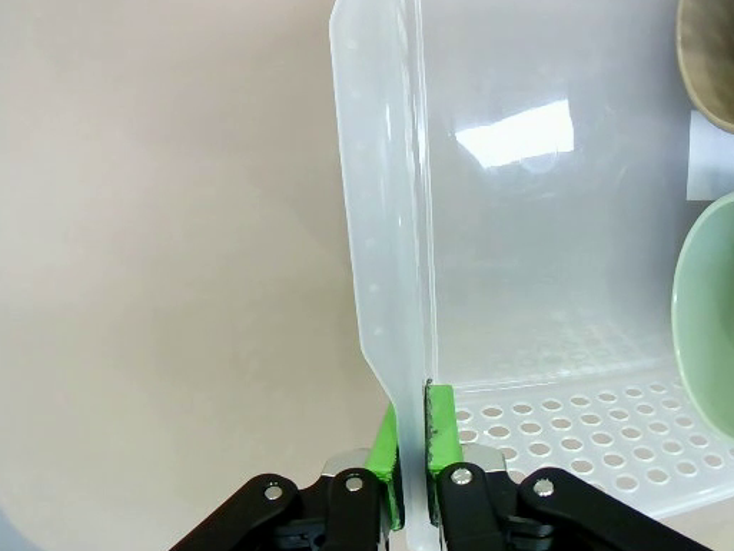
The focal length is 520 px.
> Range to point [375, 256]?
Around 10.6 cm.
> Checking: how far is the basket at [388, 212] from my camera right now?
10.4 cm, roughly.
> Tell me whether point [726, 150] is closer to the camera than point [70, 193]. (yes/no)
Yes.
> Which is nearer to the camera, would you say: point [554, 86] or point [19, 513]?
The nearer one is point [554, 86].
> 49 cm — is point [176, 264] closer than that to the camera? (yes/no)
Yes.
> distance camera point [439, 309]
It's roughly 20.9 cm from the lens.
